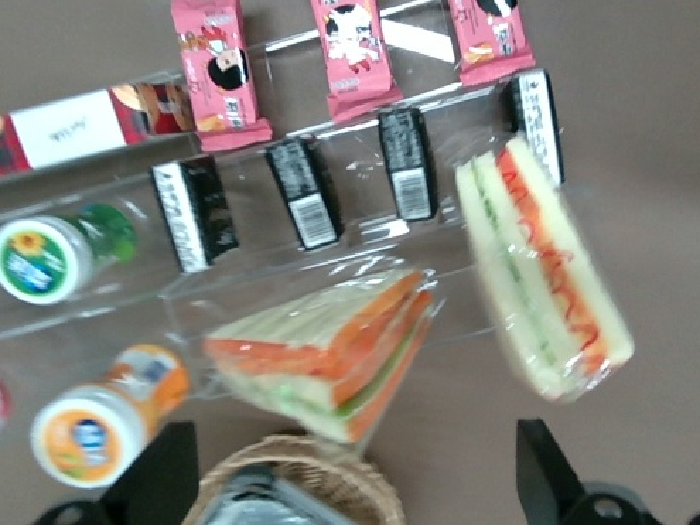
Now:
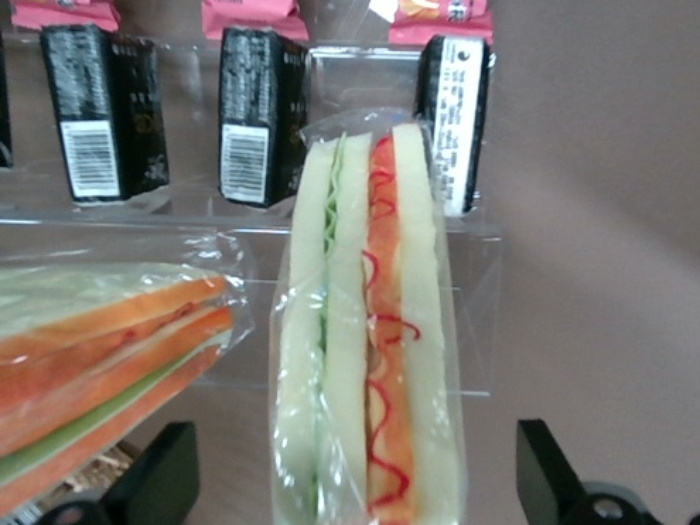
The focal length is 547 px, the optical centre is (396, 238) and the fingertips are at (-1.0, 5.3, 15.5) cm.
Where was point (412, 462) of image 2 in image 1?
[595, 321]
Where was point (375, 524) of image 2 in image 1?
[587, 357]
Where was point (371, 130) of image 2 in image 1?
[490, 149]
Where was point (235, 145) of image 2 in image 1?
[403, 184]
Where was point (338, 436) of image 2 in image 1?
[548, 321]
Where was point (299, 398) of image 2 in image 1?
[517, 309]
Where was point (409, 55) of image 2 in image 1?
[485, 92]
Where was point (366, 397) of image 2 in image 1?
[555, 299]
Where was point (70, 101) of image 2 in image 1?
[292, 188]
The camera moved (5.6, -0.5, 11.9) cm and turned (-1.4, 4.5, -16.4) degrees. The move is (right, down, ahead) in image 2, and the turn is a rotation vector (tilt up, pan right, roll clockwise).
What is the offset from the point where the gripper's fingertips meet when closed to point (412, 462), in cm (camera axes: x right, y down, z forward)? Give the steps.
In image 1: (595, 321)
Lens distortion: small
Corrected for the turn = (595, 321) rotated by (1.4, -4.5, 16.4) degrees = (519, 351)
Parallax in y = 351 - 462 = -111 px
Pixels from centre = 351 - 238 = 113 px
Depth = (focal length * move down - pixels from centre * move ahead) / parallax = (547 * (-0.5) - 113 * 11.9) / (-111) = (-273.5 - 1344.7) / (-111) = -1618.2 / (-111) = 14.6 cm
Right of the camera = (x - centre x) * depth / focal length = (412 - 396) * 14.6 / 547 = 0.4 cm
Down from the camera = (y - centre y) * depth / focal length = (462 - 238) * 14.6 / 547 = 6.0 cm
Offset = (right, down, depth) - fingertips = (0.4, 6.0, 14.6) - (-1.0, 5.3, 15.5) = (1.4, 0.7, -0.9) cm
Would closing now pinch that exact spot? yes
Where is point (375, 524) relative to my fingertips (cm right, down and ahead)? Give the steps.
In image 1: (587, 357)
Lens distortion: small
Corrected for the turn = (587, 357) rotated by (1.4, -4.5, 16.4) degrees = (502, 383)
Parallax in y = 383 - 524 = -141 px
Pixels from centre = 383 - 238 = 145 px
Depth = (focal length * move down - pixels from centre * move ahead) / parallax = (547 * (-0.5) - 145 * 11.9) / (-141) = (-273.5 - 1725.5) / (-141) = -1999 / (-141) = 14.2 cm
Right of the camera = (x - centre x) * depth / focal length = (375 - 396) * 14.2 / 547 = -0.5 cm
Down from the camera = (y - centre y) * depth / focal length = (524 - 238) * 14.2 / 547 = 7.4 cm
Offset = (right, down, depth) - fingertips = (-0.5, 7.4, 14.2) - (-1.0, 5.3, 15.5) = (0.5, 2.1, -1.3) cm
Would closing now pinch that exact spot? no
